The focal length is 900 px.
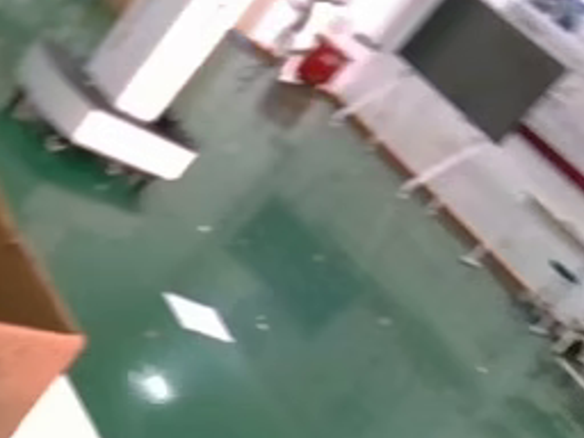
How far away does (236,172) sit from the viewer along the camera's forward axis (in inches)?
189.15

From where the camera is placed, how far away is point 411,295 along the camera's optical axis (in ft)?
17.163

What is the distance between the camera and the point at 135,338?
8.554ft

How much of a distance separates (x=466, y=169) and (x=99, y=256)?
199.94 inches

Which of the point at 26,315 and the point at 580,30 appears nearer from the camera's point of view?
the point at 26,315

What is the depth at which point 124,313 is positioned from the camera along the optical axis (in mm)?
2694

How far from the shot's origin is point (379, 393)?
368.5cm

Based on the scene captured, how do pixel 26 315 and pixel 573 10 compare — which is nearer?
pixel 26 315

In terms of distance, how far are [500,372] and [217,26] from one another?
2.886 metres

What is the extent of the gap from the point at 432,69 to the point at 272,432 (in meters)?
5.436

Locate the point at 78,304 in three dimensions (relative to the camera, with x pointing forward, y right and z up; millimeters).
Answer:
(2536, -616, -246)

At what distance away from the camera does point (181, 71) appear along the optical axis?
11.197 feet

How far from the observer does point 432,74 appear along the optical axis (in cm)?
770.3

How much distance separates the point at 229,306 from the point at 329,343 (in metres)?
0.606

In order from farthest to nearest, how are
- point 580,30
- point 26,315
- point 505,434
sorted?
point 580,30, point 505,434, point 26,315

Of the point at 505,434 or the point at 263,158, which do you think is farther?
the point at 263,158

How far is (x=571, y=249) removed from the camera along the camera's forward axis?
6.956 metres

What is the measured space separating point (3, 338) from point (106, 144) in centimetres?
284.8

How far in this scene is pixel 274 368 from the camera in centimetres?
315.5

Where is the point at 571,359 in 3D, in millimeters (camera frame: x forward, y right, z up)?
(6495, 1980, -1009)

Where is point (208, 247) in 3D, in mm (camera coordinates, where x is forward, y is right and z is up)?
(3647, -342, -119)

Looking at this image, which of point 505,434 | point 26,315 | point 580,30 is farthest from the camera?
point 580,30

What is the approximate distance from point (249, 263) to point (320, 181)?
7.111 ft
